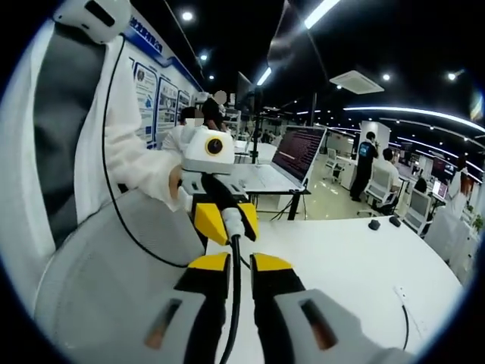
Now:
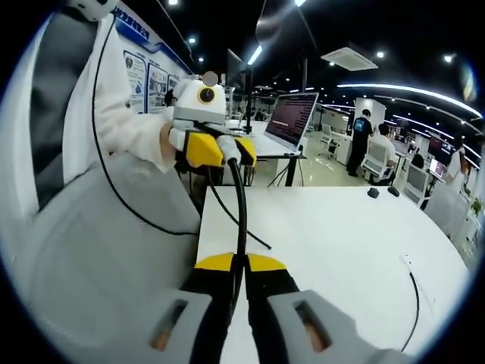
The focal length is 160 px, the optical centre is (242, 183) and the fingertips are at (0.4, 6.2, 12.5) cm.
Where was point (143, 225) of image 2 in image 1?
[151, 259]
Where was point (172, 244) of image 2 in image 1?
[177, 275]
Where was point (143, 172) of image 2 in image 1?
[152, 208]
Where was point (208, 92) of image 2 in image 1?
[216, 143]
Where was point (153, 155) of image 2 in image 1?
[162, 195]
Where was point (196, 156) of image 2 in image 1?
[202, 228]
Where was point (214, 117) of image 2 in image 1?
[222, 168]
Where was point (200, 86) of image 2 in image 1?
[208, 136]
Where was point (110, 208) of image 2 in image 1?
[121, 245]
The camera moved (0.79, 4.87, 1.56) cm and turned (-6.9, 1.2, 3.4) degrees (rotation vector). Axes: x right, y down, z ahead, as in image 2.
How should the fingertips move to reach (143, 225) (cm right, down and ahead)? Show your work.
In image 1: (151, 259)
Lens distortion: too large to triangulate
Depth ~ 23.2 cm
Right of the camera ~ -17.1 cm
Down from the camera ~ 7.3 cm
Offset = (right, down, depth) - fingertips = (-17.1, 7.3, 23.2) - (0.4, 6.2, 12.5) = (-17.5, 1.1, 10.7) cm
Would closing now pinch that exact spot? no
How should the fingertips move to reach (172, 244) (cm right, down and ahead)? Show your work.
In image 1: (177, 275)
Lens distortion: too large to triangulate
Depth ~ 28.6 cm
Right of the camera ~ -14.3 cm
Down from the camera ~ 12.4 cm
Offset = (right, down, depth) - fingertips = (-14.3, 12.4, 28.6) - (0.4, 6.2, 12.5) = (-14.7, 6.2, 16.1) cm
Would closing now pinch that exact spot? no
